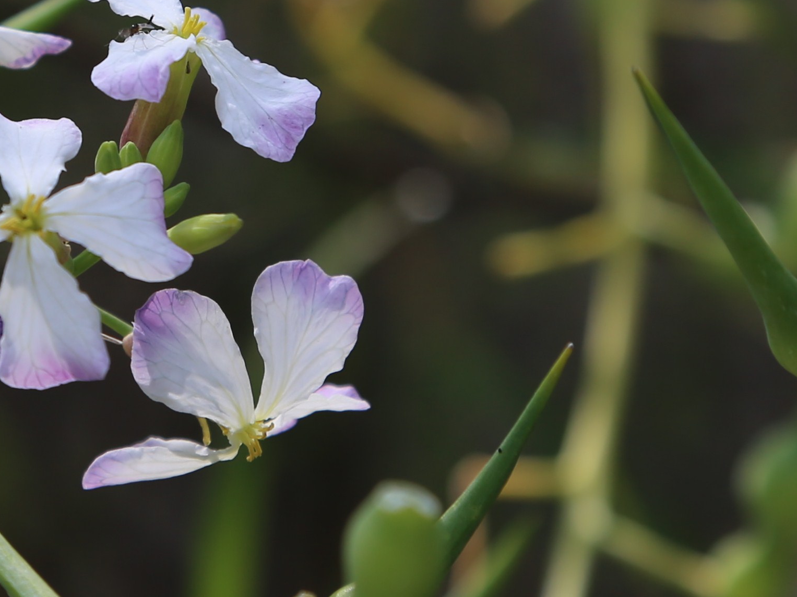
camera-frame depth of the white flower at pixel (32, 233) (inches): 5
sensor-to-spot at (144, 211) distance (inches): 5
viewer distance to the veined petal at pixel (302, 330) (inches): 6
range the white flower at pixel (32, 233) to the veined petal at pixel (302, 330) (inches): 1
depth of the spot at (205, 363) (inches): 6
